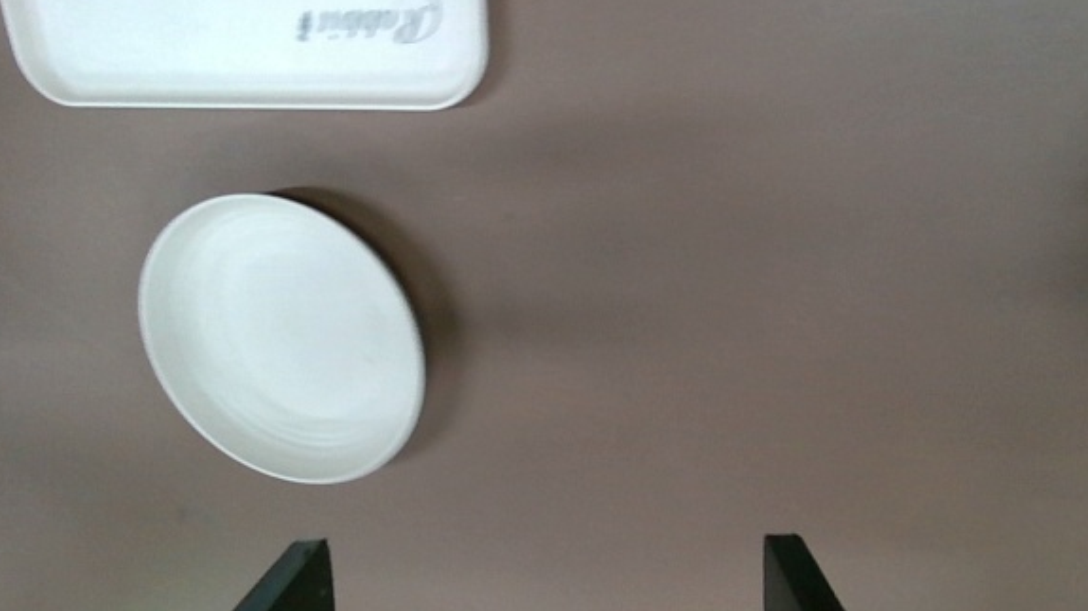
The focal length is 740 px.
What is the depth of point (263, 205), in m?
0.44
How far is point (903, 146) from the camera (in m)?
0.37
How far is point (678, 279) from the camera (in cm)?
41.5
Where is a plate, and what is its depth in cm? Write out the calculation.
Pixel: (282, 345)
Edges: (168, 224), (396, 452)
Apparent span = √((396 − 168)² + (452 − 224)²) = 322 px
Actual span ≈ 19.6 cm
Depth = focal length × actual span / apparent span = 740 × 19.6 / 322 = 45.0 cm
